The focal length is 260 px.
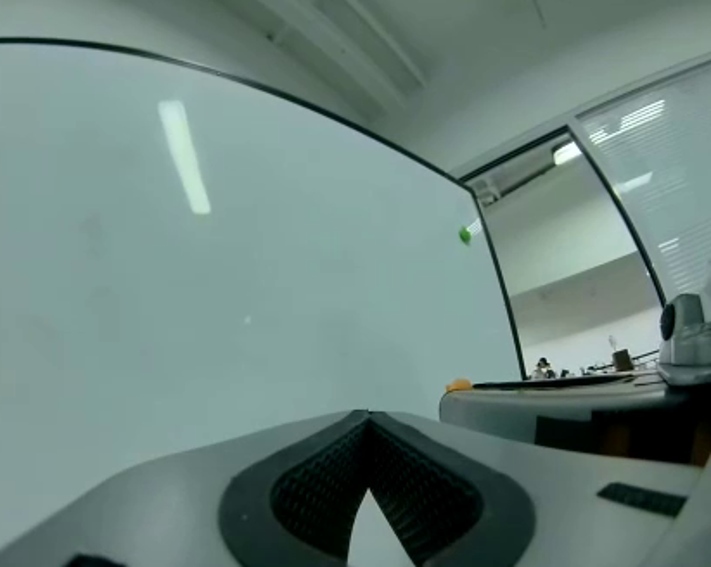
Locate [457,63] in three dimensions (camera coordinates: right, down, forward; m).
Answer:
(0.780, -1.724, 1.591)

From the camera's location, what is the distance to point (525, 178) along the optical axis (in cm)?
279.5

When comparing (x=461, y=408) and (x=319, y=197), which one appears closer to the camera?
(x=461, y=408)

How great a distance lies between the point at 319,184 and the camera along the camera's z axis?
1.033ft

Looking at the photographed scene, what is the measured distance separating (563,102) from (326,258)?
1.68m

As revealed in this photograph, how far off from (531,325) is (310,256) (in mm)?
3469

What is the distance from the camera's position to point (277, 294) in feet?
0.77

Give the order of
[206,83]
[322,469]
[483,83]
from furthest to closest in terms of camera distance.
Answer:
1. [483,83]
2. [206,83]
3. [322,469]

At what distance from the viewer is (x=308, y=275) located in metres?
0.26

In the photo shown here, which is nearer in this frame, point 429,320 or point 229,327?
point 229,327

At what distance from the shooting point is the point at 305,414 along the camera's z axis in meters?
0.20

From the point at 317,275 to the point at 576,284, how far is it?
135.49 inches

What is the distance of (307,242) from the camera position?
27.2 centimetres

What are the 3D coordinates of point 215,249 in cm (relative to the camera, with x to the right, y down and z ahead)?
(-12.5, -3.0, 21.8)

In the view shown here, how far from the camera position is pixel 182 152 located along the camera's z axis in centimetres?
23.2

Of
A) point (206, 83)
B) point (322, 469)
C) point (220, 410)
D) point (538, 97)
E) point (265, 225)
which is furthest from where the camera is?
point (538, 97)

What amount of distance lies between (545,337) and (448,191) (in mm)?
3180

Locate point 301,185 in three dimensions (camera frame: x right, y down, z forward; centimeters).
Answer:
(-6.4, -11.7, 29.9)

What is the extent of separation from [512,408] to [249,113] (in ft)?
1.33

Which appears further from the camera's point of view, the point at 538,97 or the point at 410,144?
the point at 410,144

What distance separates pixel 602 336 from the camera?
7.327 ft

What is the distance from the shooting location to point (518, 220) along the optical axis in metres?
2.80

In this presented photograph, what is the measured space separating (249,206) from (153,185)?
0.10 meters
